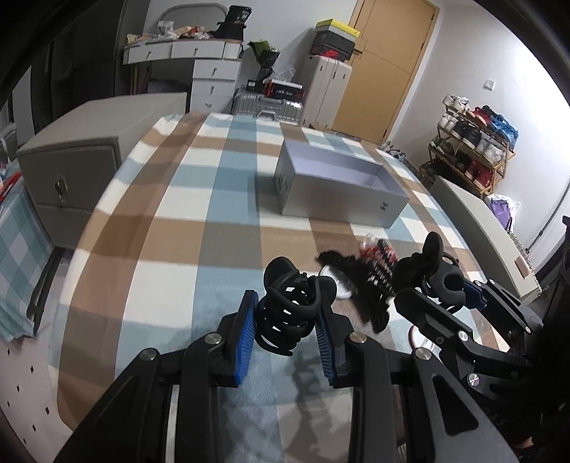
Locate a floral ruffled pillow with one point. not in frame
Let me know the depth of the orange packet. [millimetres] not in frame
